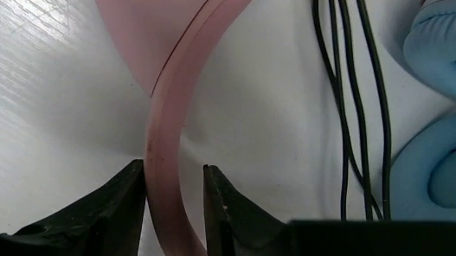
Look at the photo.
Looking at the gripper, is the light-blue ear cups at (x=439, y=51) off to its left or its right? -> Right
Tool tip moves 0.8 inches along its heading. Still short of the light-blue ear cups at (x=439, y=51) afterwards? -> Yes
